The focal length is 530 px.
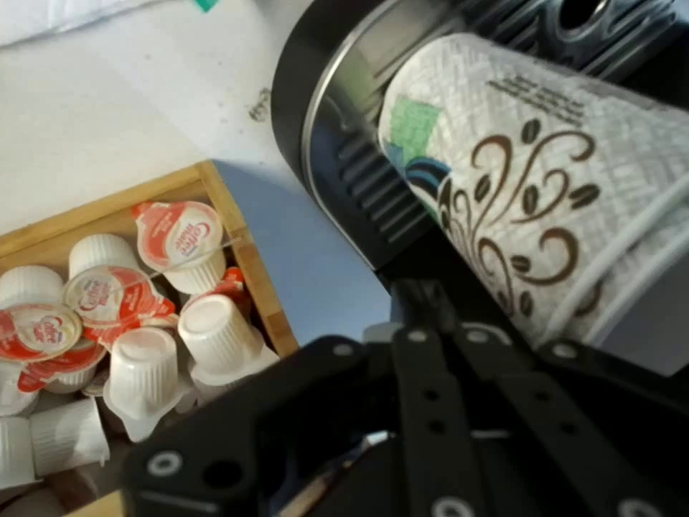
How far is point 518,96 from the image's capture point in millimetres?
156

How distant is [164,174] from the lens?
0.752 feet

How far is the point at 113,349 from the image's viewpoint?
221 millimetres

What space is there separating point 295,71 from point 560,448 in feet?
0.56

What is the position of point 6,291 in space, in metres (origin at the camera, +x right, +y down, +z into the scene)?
(-0.136, 0.013, 0.205)

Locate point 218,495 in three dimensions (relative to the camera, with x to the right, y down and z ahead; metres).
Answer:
(-0.021, 0.039, 0.086)

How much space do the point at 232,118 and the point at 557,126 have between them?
0.452 ft

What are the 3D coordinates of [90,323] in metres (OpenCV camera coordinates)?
(-0.108, 0.028, 0.218)

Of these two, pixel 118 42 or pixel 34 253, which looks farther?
pixel 34 253

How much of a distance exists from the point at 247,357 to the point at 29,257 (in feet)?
0.33

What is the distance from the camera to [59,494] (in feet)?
0.79

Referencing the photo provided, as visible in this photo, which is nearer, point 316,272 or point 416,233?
point 416,233

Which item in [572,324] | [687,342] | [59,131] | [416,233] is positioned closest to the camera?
[572,324]

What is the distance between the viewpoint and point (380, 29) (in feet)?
0.62

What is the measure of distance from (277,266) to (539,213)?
186mm

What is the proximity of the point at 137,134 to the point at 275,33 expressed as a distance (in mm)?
70

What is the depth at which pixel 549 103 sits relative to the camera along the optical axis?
149mm

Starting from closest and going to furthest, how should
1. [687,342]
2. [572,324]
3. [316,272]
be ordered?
1. [572,324]
2. [687,342]
3. [316,272]

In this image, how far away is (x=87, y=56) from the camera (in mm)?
185

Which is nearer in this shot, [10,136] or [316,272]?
[10,136]

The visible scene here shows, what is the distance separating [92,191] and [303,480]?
0.540ft

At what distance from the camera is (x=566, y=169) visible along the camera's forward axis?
13.4cm

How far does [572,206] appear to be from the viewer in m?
0.13
